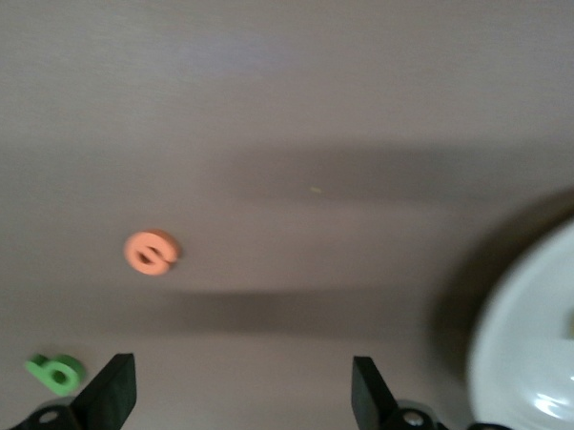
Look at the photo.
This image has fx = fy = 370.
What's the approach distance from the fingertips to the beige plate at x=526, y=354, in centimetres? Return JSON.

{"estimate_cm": 5.6}

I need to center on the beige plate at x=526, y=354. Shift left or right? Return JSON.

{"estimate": "right"}

